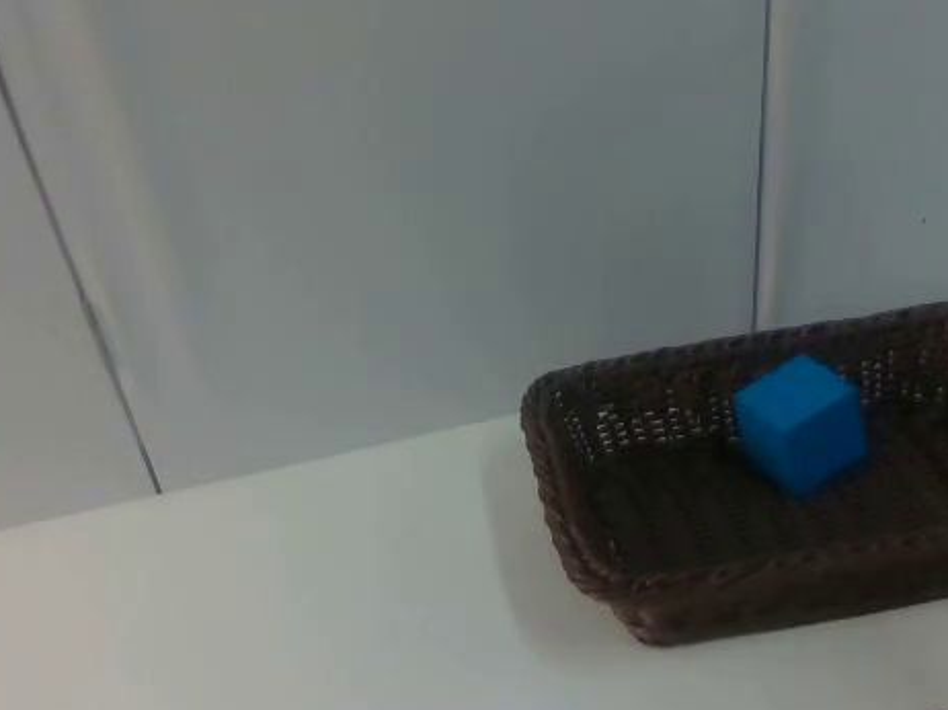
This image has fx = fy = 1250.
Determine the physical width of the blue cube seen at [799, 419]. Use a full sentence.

The span of the blue cube seen at [799, 419] from edge to edge is 7.1 centimeters.

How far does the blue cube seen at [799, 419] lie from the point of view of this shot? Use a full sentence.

The blue cube seen at [799, 419] sits 68.1 centimeters from the camera.

